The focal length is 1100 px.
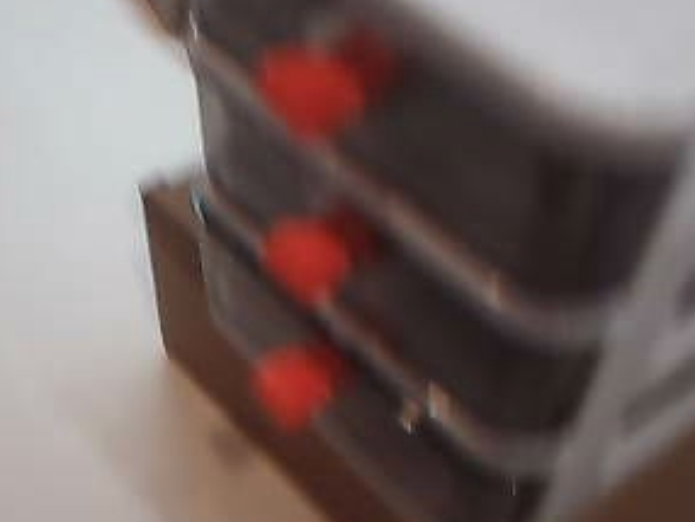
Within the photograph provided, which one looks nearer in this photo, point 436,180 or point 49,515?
point 436,180

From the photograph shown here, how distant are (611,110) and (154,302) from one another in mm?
314

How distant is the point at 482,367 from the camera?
0.236 m

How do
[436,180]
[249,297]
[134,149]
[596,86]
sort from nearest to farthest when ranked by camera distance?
[596,86] < [436,180] < [249,297] < [134,149]

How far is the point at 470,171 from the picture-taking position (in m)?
0.195

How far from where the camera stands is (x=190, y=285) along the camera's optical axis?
379 mm

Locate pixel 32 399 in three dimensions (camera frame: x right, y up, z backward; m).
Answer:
(-0.122, -0.053, -0.421)

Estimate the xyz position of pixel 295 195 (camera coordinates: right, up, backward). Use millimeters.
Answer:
(-12, 15, -257)

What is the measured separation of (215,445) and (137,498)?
0.117ft

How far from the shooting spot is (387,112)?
20.7 centimetres

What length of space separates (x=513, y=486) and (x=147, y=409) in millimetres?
200

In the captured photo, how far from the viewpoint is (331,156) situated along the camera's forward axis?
22.9 centimetres

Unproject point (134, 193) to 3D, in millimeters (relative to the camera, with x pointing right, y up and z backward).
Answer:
(-96, 31, -500)

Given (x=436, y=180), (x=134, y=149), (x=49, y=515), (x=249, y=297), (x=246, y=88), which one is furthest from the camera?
(x=134, y=149)

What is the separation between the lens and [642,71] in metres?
0.175

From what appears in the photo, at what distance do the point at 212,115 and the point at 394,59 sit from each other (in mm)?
87

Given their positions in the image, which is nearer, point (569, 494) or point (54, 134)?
point (569, 494)

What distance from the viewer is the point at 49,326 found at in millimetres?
446

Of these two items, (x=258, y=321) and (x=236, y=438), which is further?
(x=236, y=438)

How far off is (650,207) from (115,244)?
0.328m

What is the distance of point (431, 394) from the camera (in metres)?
0.253

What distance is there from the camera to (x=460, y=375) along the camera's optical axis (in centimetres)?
24.4

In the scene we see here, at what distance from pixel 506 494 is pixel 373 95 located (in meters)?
0.105
